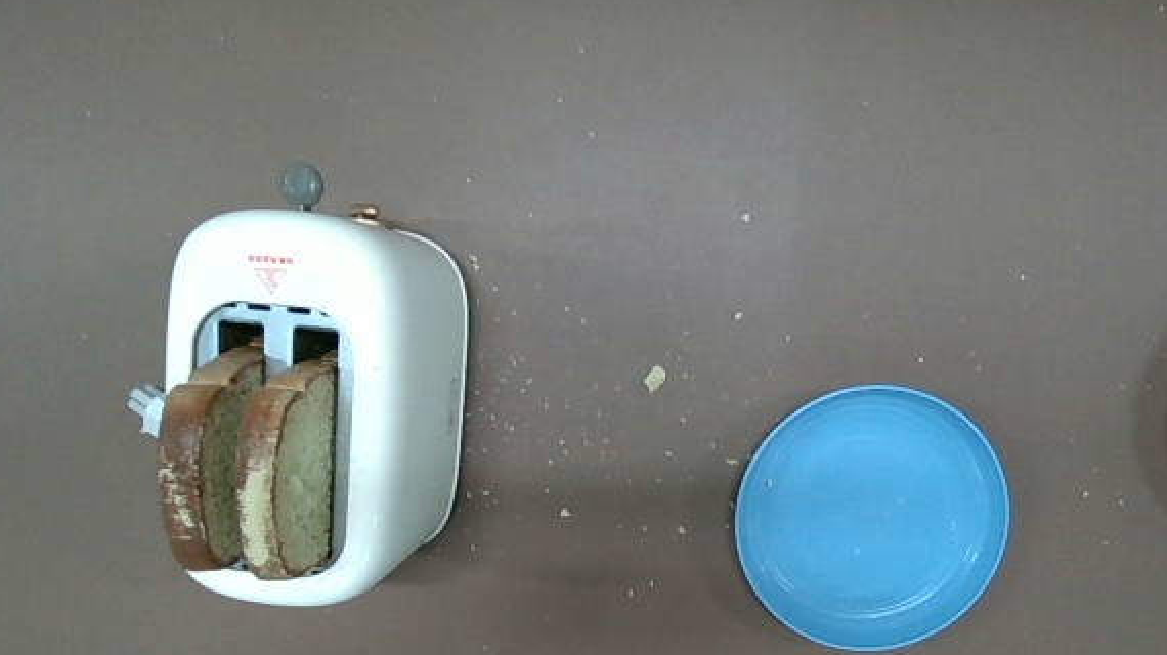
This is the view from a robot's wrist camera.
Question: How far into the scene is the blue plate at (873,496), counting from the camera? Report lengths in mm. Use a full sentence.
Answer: Measured from the camera, the blue plate at (873,496) is 588 millimetres away.

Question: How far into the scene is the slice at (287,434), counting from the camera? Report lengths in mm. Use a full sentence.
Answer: Measured from the camera, the slice at (287,434) is 378 millimetres away.

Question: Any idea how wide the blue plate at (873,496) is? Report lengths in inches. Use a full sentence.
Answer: The blue plate at (873,496) measures 7.8 inches across.

